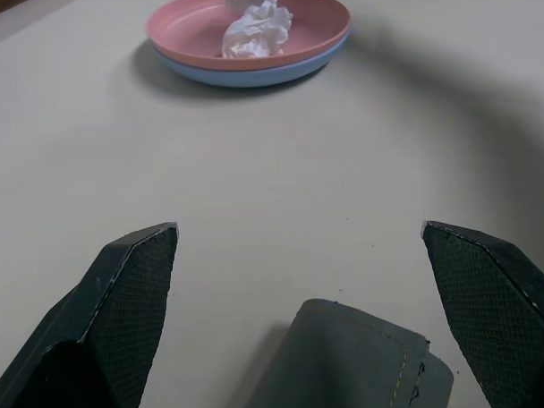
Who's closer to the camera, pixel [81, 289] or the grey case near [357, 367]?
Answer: pixel [81, 289]
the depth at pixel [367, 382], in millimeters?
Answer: 118 millimeters
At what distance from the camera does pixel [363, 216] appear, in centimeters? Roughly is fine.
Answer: 21 centimeters
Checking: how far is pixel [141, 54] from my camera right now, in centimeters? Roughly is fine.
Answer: 36 centimeters
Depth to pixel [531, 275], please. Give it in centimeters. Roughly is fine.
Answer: 6 centimeters
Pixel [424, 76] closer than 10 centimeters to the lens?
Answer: no
